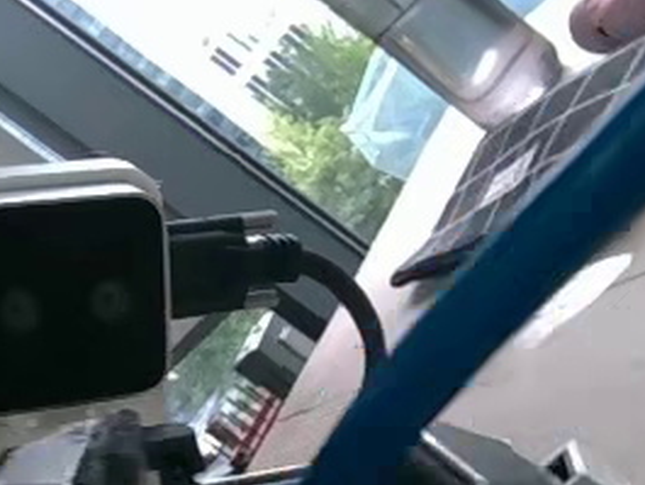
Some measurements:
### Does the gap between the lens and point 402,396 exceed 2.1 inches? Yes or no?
yes

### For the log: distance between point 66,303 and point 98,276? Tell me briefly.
About 0.3 inches apart.

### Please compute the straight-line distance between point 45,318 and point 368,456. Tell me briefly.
My estimate is 4.5 inches.

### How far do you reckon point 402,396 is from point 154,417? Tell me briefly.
Around 5.1 inches, point to point.

